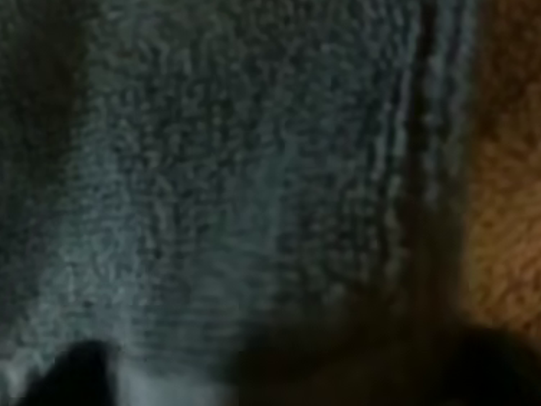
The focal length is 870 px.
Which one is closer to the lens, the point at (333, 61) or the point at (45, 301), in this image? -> the point at (333, 61)
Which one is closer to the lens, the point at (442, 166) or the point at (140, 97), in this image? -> the point at (442, 166)
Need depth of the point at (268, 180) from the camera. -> about 11.9 centimeters
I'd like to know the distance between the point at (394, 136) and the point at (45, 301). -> about 6.9 centimeters
